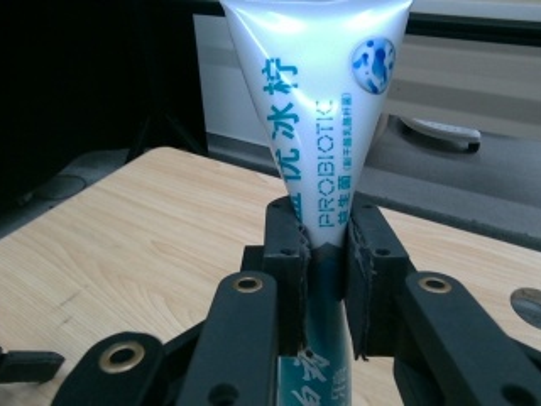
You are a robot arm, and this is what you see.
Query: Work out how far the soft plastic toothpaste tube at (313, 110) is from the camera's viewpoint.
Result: Seen from the camera, the soft plastic toothpaste tube at (313, 110) lies at a depth of 0.08 meters.
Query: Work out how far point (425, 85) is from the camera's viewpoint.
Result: Seen from the camera, point (425, 85) lies at a depth of 1.23 meters.
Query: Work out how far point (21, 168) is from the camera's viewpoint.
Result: Seen from the camera, point (21, 168) lies at a depth of 1.38 meters.
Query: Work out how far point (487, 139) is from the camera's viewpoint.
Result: Seen from the camera, point (487, 139) lies at a depth of 1.80 meters.
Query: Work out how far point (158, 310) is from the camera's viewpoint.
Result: Seen from the camera, point (158, 310) lies at a depth of 0.35 meters.
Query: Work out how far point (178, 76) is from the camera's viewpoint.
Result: Seen from the camera, point (178, 76) lies at a depth of 1.43 meters.
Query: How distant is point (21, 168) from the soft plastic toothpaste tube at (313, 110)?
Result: The soft plastic toothpaste tube at (313, 110) and point (21, 168) sit about 1.60 meters from each other.
